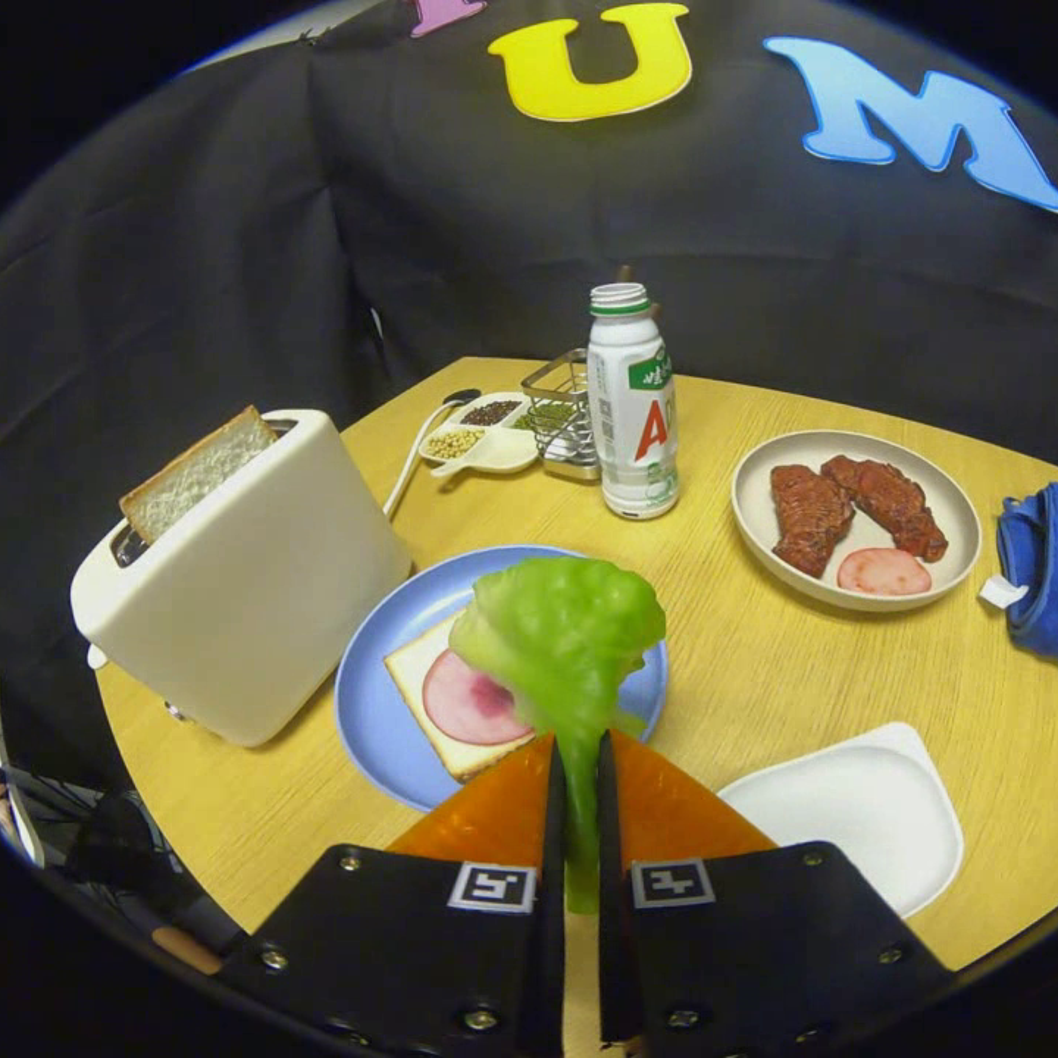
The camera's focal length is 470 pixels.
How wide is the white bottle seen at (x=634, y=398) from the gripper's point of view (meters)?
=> 0.058 m
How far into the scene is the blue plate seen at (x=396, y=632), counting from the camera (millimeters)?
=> 304 mm
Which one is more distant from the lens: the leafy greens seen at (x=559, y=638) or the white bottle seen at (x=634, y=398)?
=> the white bottle
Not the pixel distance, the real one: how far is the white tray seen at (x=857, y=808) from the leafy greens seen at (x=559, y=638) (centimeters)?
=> 18.7 cm
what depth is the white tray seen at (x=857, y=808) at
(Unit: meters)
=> 0.166 m
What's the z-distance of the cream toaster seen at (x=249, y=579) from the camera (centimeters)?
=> 22.4 cm
